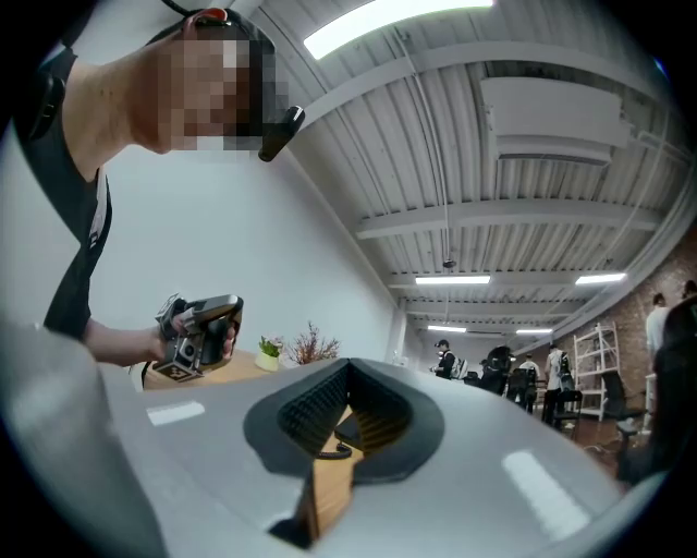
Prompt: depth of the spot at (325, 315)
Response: Roughly 2.149 metres from the viewpoint.

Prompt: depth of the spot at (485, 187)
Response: Roughly 1.539 metres from the viewpoint.

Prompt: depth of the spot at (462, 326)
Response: Roughly 4.688 metres from the viewpoint.

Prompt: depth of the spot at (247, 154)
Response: Roughly 1.179 metres from the viewpoint.

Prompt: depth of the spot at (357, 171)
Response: Roughly 1.940 metres from the viewpoint.

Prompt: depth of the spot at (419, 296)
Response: Roughly 4.643 metres from the viewpoint.

